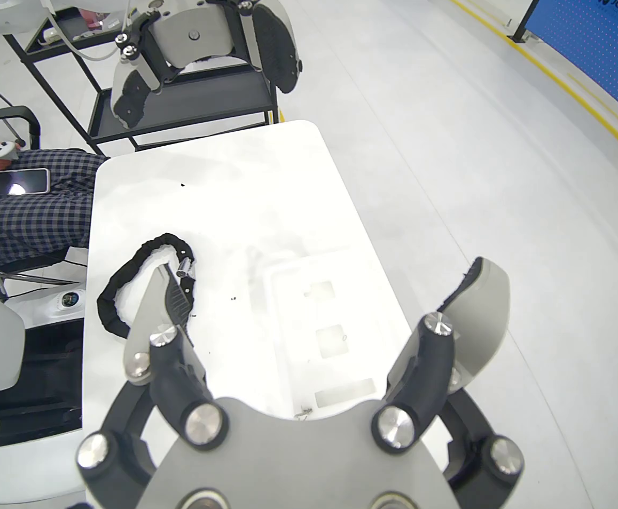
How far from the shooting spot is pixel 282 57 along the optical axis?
0.590ft

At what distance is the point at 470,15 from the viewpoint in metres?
2.352

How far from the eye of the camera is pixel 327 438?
0.190 feet

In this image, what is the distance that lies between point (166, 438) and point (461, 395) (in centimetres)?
49.5

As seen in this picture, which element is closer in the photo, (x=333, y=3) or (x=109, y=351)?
(x=109, y=351)

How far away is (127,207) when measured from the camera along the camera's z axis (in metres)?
0.587

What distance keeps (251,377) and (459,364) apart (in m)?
0.435

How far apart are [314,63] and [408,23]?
1.195m

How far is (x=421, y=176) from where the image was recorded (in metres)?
1.372

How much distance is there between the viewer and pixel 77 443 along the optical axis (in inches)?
22.67

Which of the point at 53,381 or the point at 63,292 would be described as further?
the point at 63,292

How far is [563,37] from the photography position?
180.4 cm

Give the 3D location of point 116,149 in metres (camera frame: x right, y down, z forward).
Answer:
(-1.135, -0.615, 1.430)

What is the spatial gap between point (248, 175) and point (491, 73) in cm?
236.5

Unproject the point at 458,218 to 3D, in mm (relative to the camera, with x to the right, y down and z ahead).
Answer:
(755, -184, 1267)

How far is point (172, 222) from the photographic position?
57.3cm

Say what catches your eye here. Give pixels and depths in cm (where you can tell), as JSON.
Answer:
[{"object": "black cart", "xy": [178, 101], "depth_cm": 108.1}, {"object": "chain lock", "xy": [115, 284]}]

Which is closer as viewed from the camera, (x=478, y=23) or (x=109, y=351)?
(x=109, y=351)
